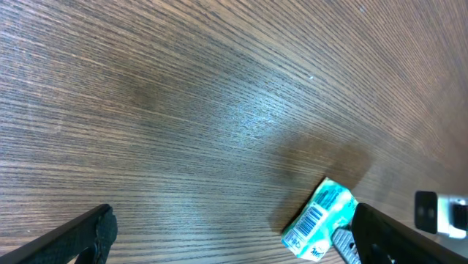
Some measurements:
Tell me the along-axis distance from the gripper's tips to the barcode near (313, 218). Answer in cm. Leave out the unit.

8.4

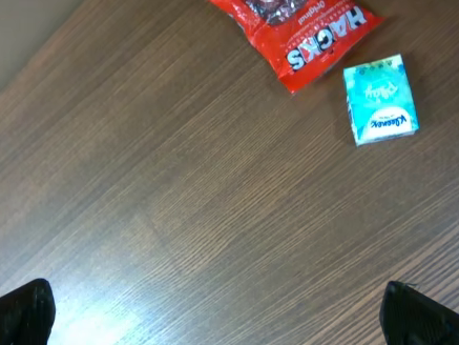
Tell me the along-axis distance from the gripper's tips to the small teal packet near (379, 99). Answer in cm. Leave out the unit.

24.4

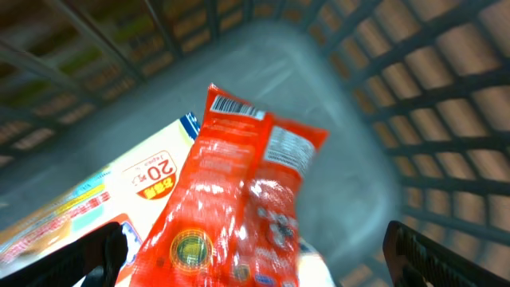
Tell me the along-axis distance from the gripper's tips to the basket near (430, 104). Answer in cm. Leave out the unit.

8.2

